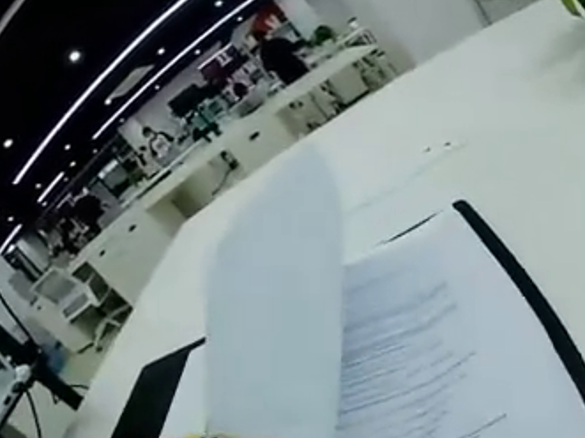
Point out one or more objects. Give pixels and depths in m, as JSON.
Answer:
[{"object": "printed sheet", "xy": [451, 377], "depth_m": 0.207}]

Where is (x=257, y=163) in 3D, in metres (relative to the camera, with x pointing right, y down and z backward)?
(-0.221, -0.364, -2.424)

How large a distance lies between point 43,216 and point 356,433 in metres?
5.940

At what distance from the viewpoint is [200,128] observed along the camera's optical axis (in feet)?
19.076

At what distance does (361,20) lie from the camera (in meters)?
2.751

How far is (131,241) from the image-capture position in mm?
2559

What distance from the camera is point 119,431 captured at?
1.229ft

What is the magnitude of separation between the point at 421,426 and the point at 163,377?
36.1 centimetres

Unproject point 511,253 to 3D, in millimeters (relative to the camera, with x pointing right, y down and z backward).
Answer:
(183, 20, -270)

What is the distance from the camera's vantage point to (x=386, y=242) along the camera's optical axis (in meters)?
0.399

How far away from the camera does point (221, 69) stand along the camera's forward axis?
487.2cm

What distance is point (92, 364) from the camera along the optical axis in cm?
263.9

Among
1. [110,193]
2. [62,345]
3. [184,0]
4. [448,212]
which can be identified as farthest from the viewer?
[110,193]

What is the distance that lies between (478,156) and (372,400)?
328 millimetres

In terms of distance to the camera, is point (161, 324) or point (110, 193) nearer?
point (161, 324)

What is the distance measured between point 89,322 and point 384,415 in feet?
11.358

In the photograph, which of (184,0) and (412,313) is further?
(184,0)

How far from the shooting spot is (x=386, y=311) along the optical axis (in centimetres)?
29.7
